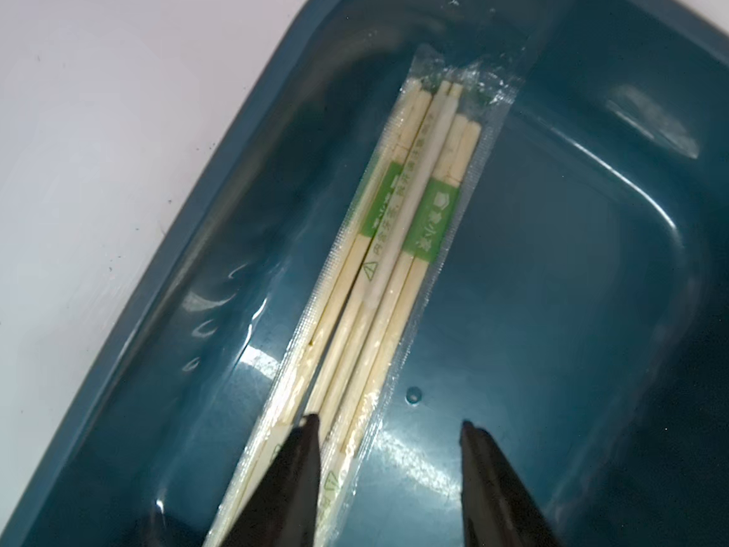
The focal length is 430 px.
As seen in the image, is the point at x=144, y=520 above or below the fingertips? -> Below
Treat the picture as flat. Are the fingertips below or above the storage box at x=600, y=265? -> Below
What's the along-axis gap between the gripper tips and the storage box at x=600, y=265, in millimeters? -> 68 mm
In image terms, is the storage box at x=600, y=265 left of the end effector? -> No
